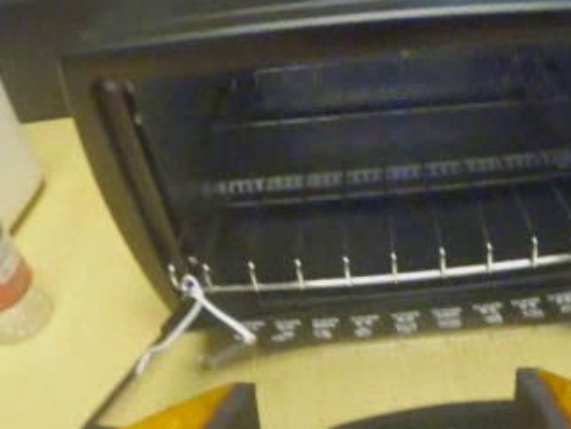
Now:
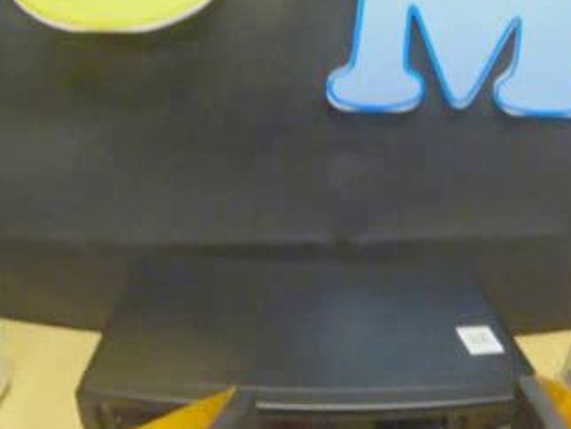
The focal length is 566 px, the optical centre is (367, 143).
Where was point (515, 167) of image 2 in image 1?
out of view
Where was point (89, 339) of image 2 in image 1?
hidden
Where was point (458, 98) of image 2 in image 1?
out of view
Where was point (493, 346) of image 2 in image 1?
out of view
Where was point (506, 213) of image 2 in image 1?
out of view
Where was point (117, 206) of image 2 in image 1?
out of view
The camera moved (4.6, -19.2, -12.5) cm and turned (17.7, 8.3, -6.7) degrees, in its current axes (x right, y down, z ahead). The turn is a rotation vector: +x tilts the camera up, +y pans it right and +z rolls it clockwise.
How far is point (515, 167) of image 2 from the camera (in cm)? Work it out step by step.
Match in image 1: out of view, so can't triangulate
Estimated depth ≈ 72.7 cm
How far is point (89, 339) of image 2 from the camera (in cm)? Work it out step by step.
Match in image 1: hidden, so can't triangulate
Estimated depth ≈ 68.2 cm
